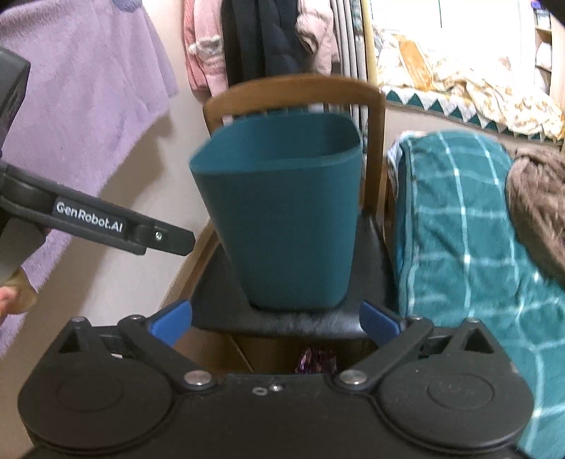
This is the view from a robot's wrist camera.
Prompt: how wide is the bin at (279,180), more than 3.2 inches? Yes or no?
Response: yes

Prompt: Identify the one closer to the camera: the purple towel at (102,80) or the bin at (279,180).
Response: the bin

